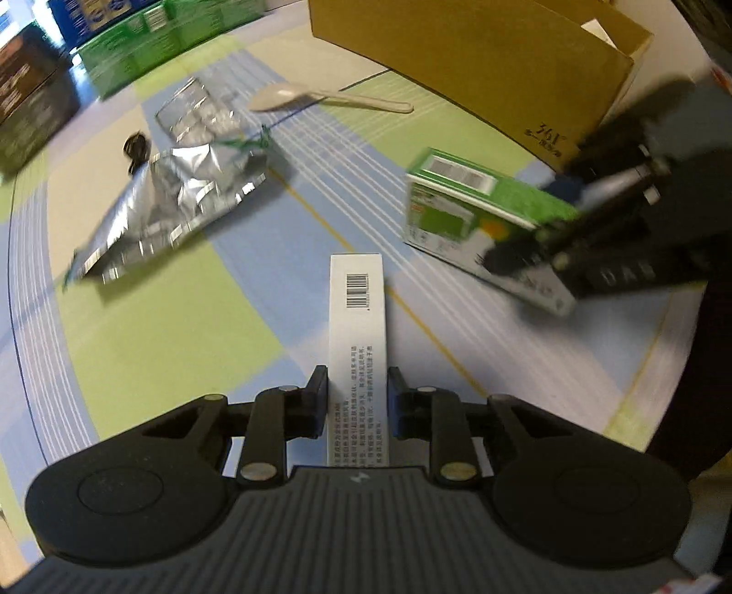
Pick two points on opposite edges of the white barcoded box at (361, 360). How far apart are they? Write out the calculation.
Real size ≈ 2.5 cm
Endpoints: (328, 360), (386, 360)
Size in the image = 386 - 328 = 58 px
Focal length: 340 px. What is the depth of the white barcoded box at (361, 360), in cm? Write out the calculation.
Depth = focal length × real size / size in the image = 340 × 2.5 / 58 = 14.7 cm
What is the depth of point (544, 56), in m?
0.173
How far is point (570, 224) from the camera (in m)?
0.121
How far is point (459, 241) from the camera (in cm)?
18.5
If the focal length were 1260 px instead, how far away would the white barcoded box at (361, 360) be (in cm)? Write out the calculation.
Depth = focal length × real size / size in the image = 1260 × 2.5 / 58 = 54.3 cm
